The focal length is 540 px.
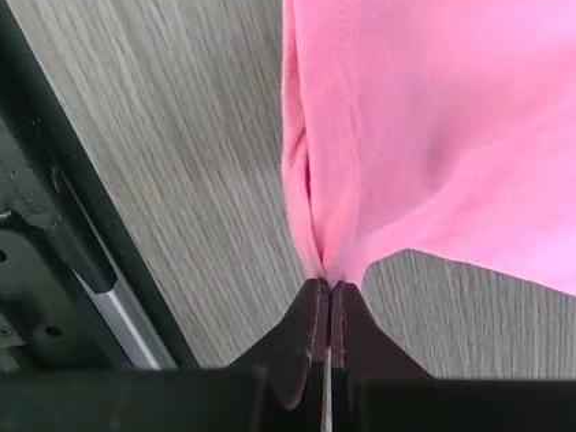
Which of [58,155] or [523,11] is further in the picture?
[58,155]

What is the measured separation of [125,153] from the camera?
0.190 metres

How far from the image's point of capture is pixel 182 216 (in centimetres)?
20.4

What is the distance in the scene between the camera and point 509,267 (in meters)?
0.206

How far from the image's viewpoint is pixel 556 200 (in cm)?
18.7

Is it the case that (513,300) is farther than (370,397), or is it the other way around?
(513,300)

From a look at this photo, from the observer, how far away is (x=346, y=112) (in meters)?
0.164

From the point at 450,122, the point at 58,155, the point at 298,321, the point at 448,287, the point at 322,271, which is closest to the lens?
the point at 298,321

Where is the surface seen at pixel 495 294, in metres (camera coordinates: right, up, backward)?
(0.089, -0.034, -0.221)

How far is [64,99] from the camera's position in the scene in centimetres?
17.9

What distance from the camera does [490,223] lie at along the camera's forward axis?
7.56 inches

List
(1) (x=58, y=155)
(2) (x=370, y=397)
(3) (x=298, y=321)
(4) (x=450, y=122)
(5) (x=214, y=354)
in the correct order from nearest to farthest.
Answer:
(2) (x=370, y=397) < (3) (x=298, y=321) < (4) (x=450, y=122) < (1) (x=58, y=155) < (5) (x=214, y=354)

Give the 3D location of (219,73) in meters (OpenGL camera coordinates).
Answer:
(-0.021, 0.045, -0.172)

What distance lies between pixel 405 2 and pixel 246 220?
95 mm

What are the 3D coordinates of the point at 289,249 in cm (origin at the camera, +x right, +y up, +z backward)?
(0.1, -1.3, -21.1)

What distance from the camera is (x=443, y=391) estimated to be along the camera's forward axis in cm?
3.3

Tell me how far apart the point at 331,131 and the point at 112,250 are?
10.7 centimetres

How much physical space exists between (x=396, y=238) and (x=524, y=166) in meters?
0.052

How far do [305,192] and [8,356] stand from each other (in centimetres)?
16.4

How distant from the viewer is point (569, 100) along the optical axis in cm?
16.9

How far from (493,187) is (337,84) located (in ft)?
0.227

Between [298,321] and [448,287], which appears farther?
[448,287]

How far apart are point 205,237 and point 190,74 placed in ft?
0.209
